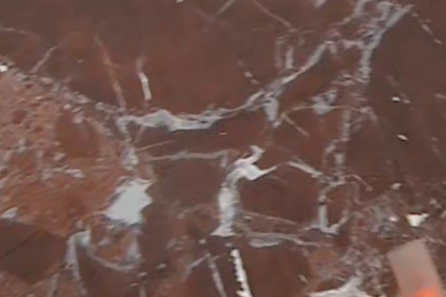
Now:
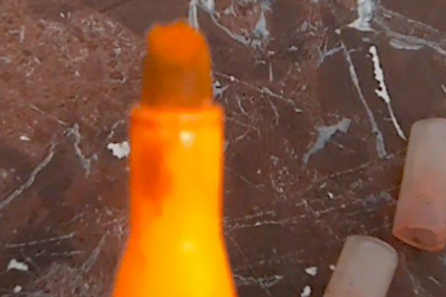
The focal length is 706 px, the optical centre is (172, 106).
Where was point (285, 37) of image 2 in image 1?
[154, 256]
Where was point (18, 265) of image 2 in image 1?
out of view
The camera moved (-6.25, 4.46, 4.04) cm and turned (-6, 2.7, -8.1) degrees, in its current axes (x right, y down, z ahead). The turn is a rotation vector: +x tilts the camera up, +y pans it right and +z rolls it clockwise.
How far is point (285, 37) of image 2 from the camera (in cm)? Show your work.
Same point in image 1: (154, 256)
Lens distortion: small, but non-square pixels can throw off triangulation
Estimated depth ≈ 23.3 cm
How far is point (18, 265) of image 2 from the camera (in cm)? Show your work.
Same point in image 1: out of view, so can't triangulate
Estimated depth ≈ 18.6 cm
